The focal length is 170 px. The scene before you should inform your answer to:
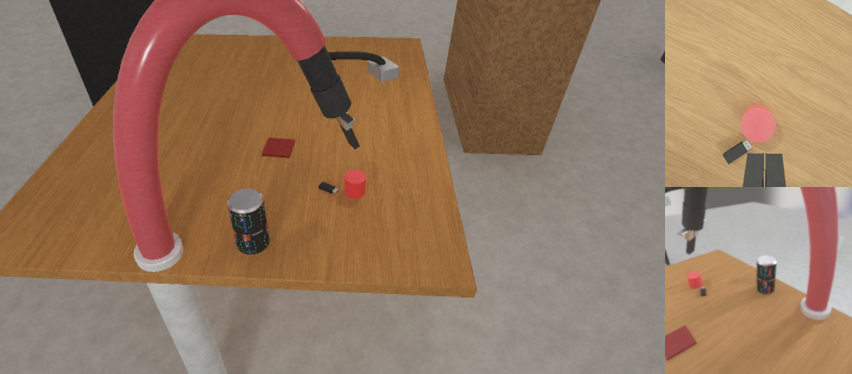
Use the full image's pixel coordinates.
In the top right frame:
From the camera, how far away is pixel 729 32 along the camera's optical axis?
26.5cm

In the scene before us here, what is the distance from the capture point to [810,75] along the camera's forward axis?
273 mm

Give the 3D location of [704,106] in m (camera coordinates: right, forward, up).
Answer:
(-0.086, 0.270, -0.020)

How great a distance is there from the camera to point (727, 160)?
266mm

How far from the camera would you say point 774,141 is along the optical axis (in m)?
0.277

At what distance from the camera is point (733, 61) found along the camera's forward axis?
268 millimetres

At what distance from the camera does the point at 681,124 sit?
271 mm

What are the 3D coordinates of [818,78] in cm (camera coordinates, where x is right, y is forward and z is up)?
(10.0, 27.4, 2.6)

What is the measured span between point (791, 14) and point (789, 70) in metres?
0.091

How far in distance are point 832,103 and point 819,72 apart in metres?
0.057

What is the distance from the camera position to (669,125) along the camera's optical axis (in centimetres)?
27.0

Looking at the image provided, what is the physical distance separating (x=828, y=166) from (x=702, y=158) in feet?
0.684

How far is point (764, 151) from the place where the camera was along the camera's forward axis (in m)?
0.277

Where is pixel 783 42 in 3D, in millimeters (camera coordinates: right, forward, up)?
(42, 269, 84)

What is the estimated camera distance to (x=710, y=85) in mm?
269

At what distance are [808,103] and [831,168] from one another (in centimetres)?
11.8
